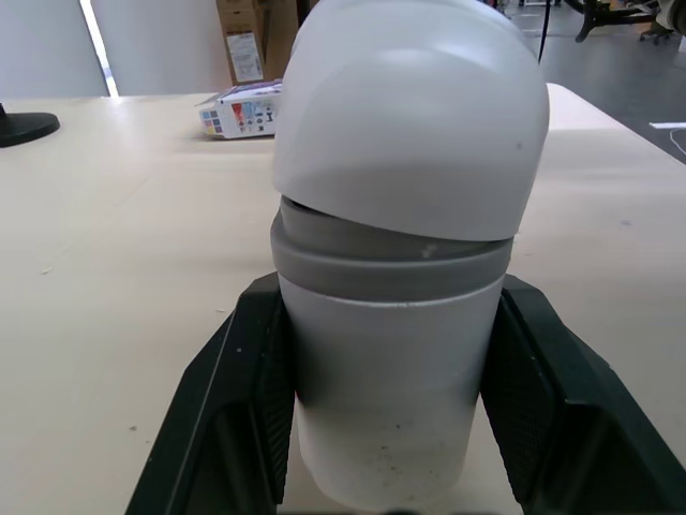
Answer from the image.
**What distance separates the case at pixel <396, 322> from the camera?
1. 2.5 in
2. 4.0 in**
1

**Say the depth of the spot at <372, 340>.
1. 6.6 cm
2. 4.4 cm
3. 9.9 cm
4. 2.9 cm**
1

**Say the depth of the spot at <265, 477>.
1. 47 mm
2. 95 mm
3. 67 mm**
3

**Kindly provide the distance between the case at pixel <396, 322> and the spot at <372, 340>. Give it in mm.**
5 mm

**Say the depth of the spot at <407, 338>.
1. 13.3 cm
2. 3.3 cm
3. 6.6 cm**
3

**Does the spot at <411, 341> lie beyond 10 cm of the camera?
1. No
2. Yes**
1

